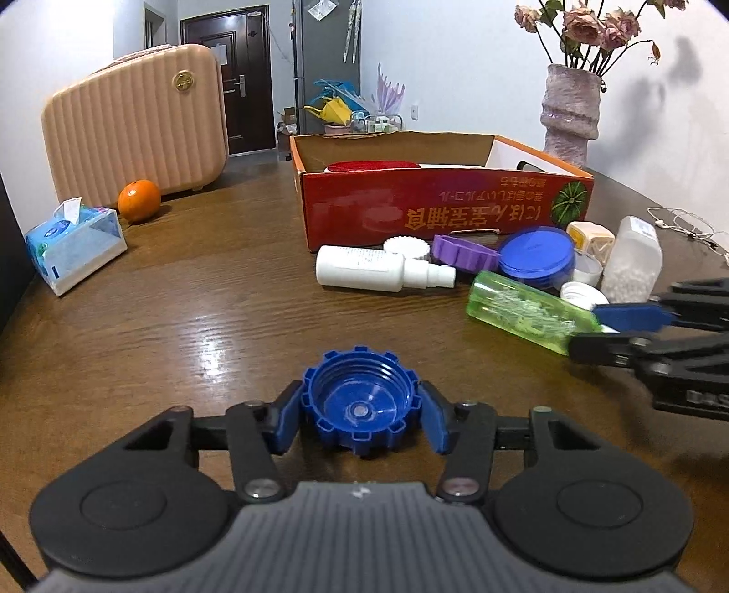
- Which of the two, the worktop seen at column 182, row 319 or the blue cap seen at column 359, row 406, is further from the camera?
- The more distant is the worktop.
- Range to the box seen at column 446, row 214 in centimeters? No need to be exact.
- Close to 30 centimeters.
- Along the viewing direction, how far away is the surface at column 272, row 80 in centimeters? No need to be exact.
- About 373 centimeters from the camera.
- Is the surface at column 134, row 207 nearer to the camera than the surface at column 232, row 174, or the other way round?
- The surface at column 134, row 207, I think.
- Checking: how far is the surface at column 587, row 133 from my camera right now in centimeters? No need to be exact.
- Its depth is about 52 centimeters.
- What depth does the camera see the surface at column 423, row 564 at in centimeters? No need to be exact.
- Looks like 4 centimeters.
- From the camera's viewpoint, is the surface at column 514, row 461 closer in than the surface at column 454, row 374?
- yes
